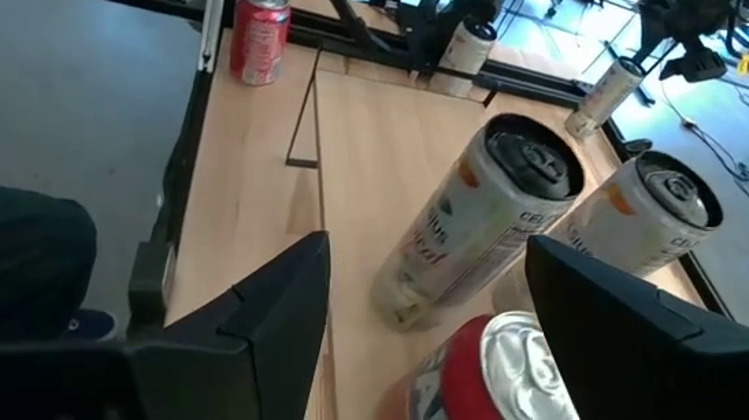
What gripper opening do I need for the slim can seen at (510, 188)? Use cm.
Approx. 5 centimeters.
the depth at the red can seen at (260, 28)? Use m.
Approx. 0.54 meters.
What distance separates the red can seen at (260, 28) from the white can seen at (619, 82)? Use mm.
Approx. 582 millimeters.
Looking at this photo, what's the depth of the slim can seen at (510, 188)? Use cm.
Approx. 19 centimeters.
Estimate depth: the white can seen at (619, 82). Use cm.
Approx. 75 centimeters.
